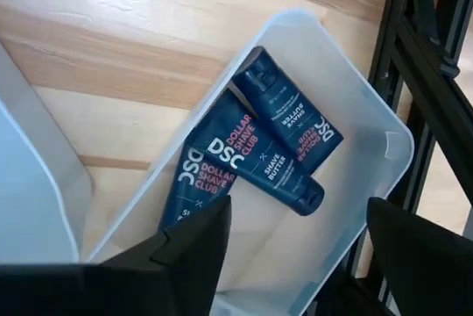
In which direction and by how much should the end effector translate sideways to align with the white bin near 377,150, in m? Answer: 0.065 m right.
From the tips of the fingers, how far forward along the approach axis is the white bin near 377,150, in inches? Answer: 4.0 in.
